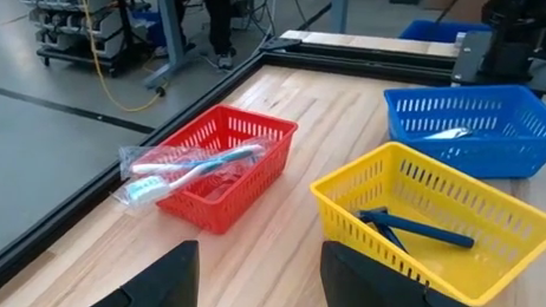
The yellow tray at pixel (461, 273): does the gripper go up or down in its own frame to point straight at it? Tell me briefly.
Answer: It's down in the gripper's frame.
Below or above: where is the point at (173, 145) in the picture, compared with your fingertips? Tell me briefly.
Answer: In the picture, the point at (173, 145) is above the fingertips.
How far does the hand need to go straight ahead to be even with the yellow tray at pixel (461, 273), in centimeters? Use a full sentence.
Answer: Along where the gripper points, the separation between its tips and the yellow tray at pixel (461, 273) is 17.5cm.
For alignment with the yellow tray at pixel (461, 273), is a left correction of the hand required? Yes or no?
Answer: no
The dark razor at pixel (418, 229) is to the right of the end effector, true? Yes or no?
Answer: yes
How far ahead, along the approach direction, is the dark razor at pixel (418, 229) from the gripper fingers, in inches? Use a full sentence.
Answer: For the fingertips to be even with the dark razor at pixel (418, 229), the arm must advance 7.9in.
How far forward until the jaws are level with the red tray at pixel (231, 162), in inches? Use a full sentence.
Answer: Along where the gripper points, the separation between its tips and the red tray at pixel (231, 162) is 11.1in.
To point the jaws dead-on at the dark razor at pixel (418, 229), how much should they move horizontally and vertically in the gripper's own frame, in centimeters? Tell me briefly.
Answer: Move 15.3cm to the right and 8.4cm down.
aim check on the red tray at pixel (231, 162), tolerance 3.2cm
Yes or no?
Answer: no
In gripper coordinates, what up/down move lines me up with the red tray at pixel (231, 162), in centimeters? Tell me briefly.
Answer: Move 4.7cm down.
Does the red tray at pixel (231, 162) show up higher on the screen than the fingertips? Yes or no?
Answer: Yes.
